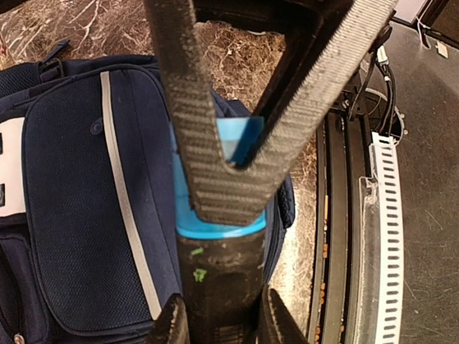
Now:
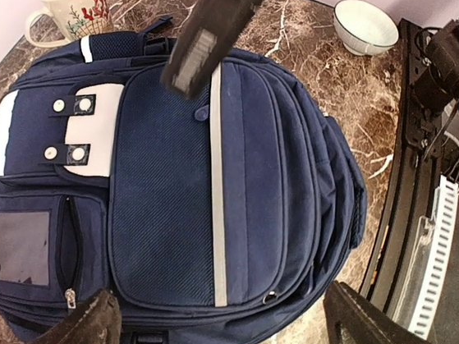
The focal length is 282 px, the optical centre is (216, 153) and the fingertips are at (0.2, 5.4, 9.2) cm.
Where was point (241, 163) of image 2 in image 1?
[142, 167]
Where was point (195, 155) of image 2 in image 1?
[98, 170]
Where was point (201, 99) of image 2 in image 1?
[94, 113]
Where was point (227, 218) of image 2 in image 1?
[140, 227]
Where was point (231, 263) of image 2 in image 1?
[156, 273]
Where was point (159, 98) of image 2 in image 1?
[57, 122]
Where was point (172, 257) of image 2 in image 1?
[100, 279]
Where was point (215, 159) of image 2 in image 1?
[116, 170]
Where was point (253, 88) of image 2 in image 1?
[142, 89]
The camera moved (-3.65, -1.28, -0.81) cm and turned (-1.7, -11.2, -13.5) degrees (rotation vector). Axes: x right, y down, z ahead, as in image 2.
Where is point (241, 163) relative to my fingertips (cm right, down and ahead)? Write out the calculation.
Same point in image 1: (142, 167)
Lens distortion: small
Corrected for the turn = (142, 167) rotated by (1.7, 11.2, 13.5) degrees = (198, 148)
Shift in x = 198 − 241 = -43 px
Pixels from centre = 198 − 216 = -18 px
Depth = (focal length × move right − pixels from centre × move ahead) ÷ shift = (282 × (-3.65) − (-18) × (-0.81)) ÷ (-43) = (-1029.3 − 14.58) ÷ (-43) = -1043.88 ÷ (-43) = 24.3 cm
Right of the camera = (x − centre x) × depth ÷ focal length = (241 − 216) × 24.3 ÷ 282 = 2.2 cm
Down from the camera = (y − centre y) × depth ÷ focal length = (163 − 153) × 24.3 ÷ 282 = 0.9 cm
From the fingertips = (right, down, depth) − fingertips = (2.2, 0.9, 24.3) − (0.2, 5.4, 9.2) = (2.0, -4.5, 15.1) cm
If I closed now, would that point be between the fingertips? no
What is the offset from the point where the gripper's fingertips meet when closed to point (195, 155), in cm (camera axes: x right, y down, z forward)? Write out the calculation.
Same point in image 1: (98, 170)
Lens distortion: too large to triangulate
Depth by eye ≈ 24.9 cm
Right of the camera = (x − centre x) × depth ÷ focal length = (195 − 216) × 24.9 ÷ 282 = -1.9 cm
Down from the camera = (y − centre y) × depth ÷ focal length = (155 − 153) × 24.9 ÷ 282 = 0.2 cm
From the fingertips = (right, down, depth) − fingertips = (-1.9, 0.2, 24.9) − (0.2, 5.4, 9.2) = (-2.1, -5.2, 15.7) cm
If I closed now, would that point be between the fingertips? no
